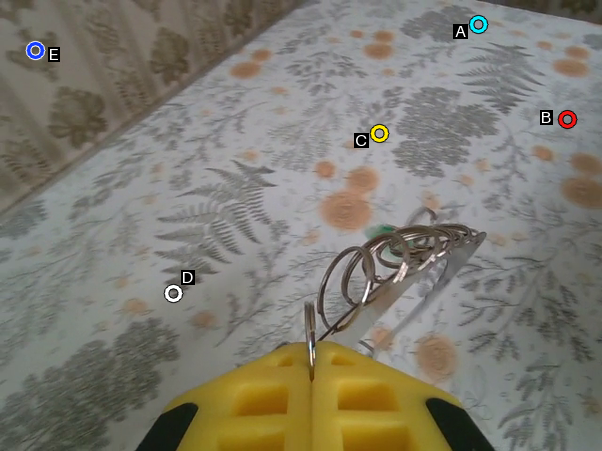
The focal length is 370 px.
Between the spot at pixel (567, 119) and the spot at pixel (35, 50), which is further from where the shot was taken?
spot at pixel (567, 119)
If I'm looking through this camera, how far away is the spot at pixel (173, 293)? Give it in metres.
0.293
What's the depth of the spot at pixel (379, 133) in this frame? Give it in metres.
0.396
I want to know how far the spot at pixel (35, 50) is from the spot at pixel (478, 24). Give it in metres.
0.557
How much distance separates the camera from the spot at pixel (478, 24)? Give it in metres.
0.529
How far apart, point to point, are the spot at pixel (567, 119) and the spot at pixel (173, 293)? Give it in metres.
0.441
